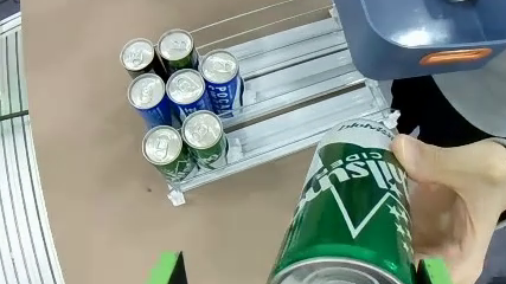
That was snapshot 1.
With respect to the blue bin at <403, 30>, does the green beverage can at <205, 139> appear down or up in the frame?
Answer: down
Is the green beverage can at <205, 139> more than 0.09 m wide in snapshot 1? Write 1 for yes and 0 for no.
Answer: 0
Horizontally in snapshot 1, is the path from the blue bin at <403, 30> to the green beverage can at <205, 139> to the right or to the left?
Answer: left
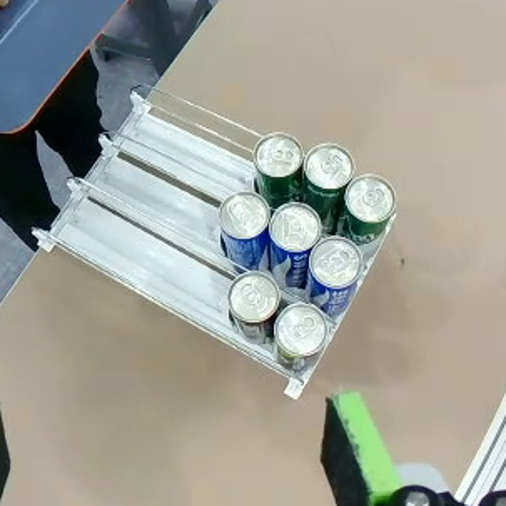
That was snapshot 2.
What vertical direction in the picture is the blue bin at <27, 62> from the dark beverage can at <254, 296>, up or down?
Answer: up
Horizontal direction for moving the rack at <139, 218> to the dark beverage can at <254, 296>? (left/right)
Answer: right
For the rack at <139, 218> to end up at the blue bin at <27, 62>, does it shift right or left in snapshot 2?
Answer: left
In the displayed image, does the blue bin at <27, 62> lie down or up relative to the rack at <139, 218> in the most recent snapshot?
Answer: up
